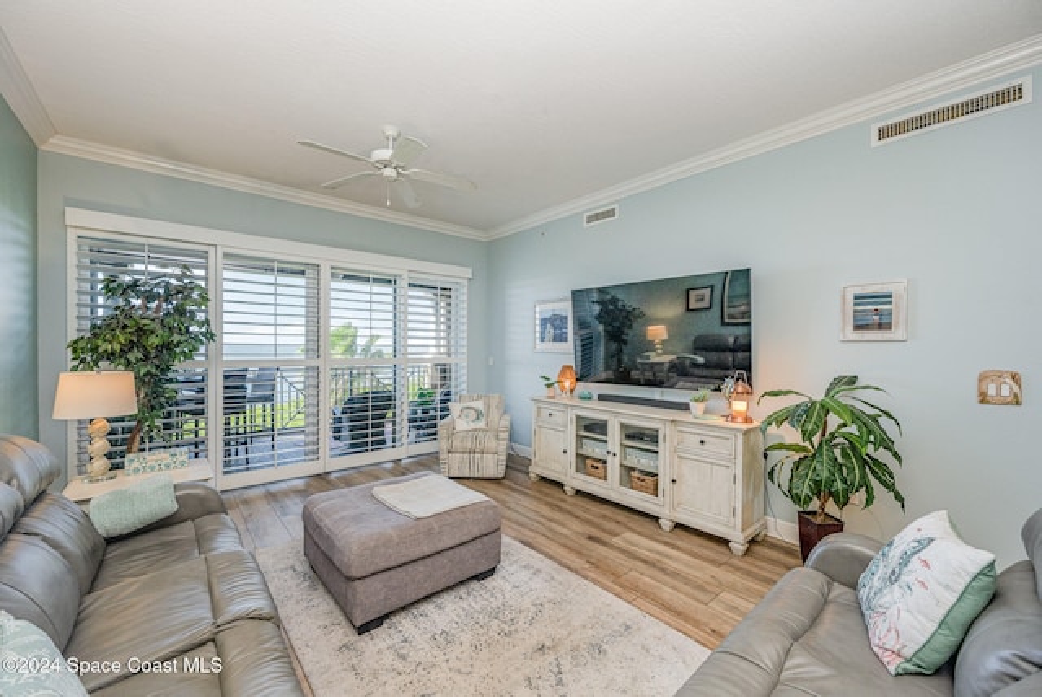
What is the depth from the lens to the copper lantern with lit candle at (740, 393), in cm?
299.4
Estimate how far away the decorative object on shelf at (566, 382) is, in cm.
430.5
